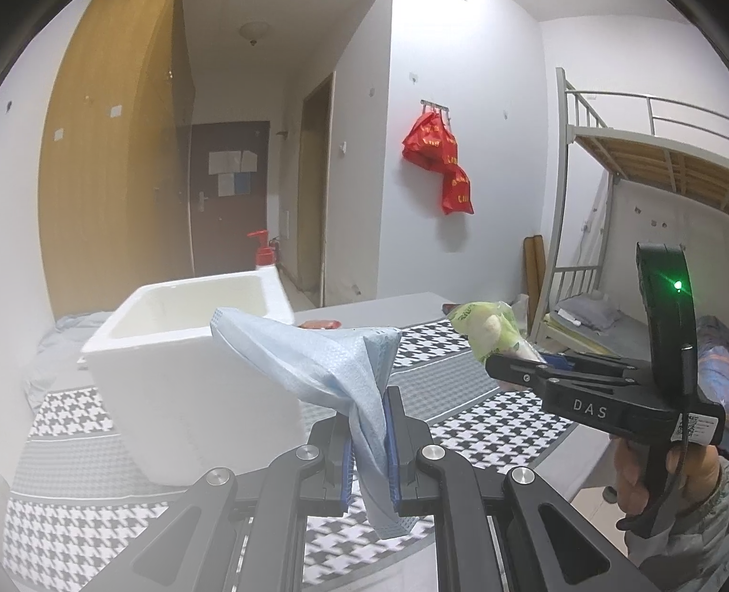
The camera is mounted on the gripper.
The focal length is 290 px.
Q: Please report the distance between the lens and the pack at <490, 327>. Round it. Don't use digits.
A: eight inches
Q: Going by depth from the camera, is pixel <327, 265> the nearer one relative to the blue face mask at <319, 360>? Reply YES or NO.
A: NO
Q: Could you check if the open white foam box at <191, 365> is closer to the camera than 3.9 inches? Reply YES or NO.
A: NO
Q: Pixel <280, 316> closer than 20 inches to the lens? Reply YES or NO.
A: YES
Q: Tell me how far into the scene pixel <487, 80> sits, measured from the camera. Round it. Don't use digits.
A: fifty-eight inches
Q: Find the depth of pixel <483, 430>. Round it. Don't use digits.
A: twelve inches
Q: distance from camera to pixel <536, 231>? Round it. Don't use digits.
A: eighty-five inches
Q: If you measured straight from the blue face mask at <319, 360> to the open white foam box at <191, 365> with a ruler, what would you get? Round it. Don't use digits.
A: five inches
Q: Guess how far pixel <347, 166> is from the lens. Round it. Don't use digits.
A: seventy inches
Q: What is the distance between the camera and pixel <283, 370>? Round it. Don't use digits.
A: three inches
